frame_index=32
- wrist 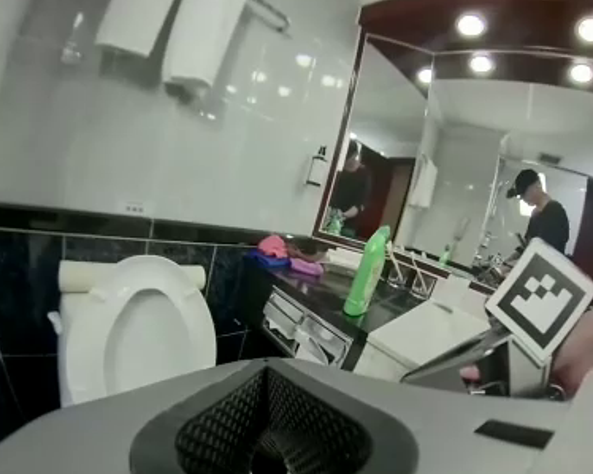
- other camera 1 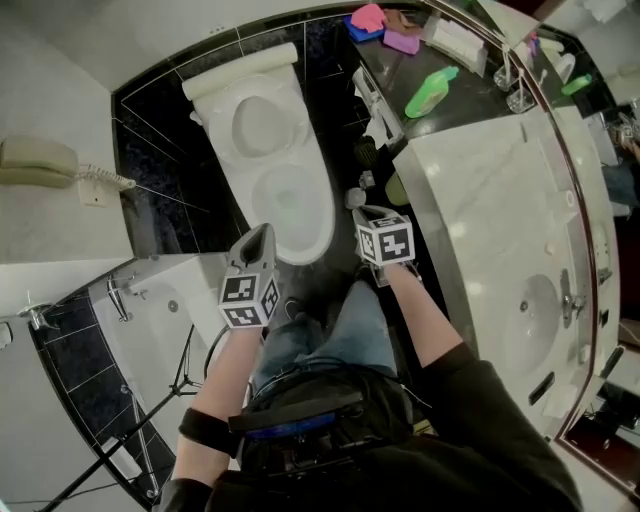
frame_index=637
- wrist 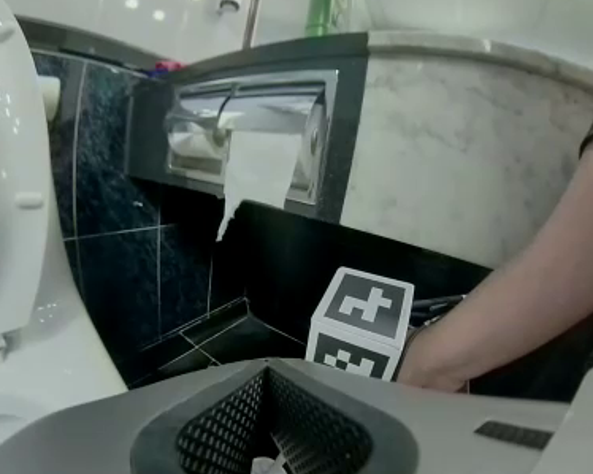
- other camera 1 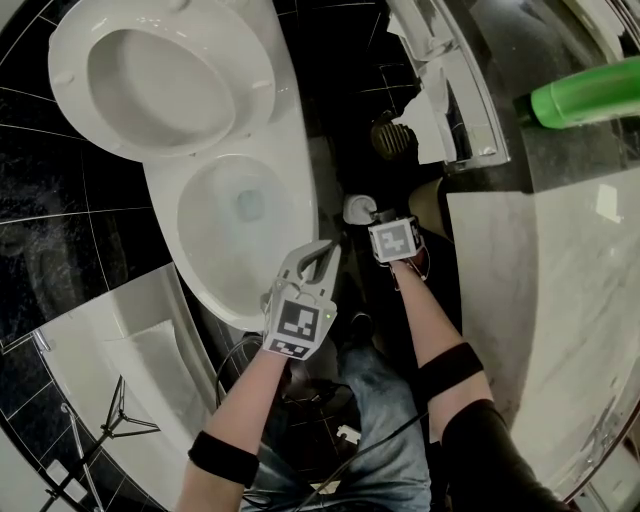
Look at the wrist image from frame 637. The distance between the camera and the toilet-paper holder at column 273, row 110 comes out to 11.5 inches.
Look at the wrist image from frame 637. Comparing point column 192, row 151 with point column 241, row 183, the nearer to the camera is point column 241, row 183.
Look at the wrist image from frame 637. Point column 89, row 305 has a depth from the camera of 18.4 inches.
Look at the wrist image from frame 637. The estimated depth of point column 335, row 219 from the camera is 11.0 inches.
